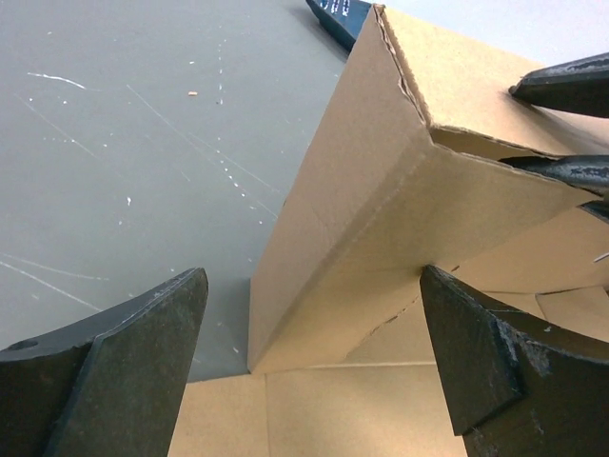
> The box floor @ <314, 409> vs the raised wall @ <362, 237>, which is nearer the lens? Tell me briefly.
It looks like the raised wall is nearer.
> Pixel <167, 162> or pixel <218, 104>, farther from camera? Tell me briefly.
Pixel <218, 104> sits farther back.
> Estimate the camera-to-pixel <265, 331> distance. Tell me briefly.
Somewhere near 18.7 cm.
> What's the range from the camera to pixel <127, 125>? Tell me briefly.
Approximately 29.1 cm.
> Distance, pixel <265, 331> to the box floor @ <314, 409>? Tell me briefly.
I'd say 6.2 cm.
